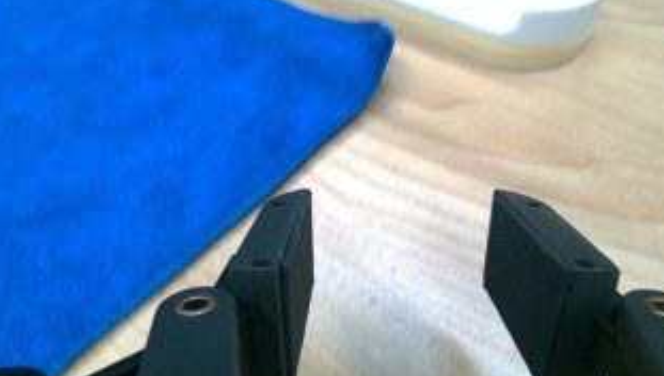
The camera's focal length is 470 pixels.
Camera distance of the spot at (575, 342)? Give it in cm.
Its depth is about 7.1 centimetres.
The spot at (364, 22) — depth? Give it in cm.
The camera is 19.3 centimetres from the spot at (364, 22).
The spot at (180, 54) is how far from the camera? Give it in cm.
The spot at (180, 54) sits about 20.4 centimetres away.
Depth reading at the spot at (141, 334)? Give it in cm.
About 12.8 centimetres from the camera.
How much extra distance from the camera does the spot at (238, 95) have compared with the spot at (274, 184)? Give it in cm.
2.8 centimetres.
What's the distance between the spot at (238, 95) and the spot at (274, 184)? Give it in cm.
They're about 4.8 centimetres apart.
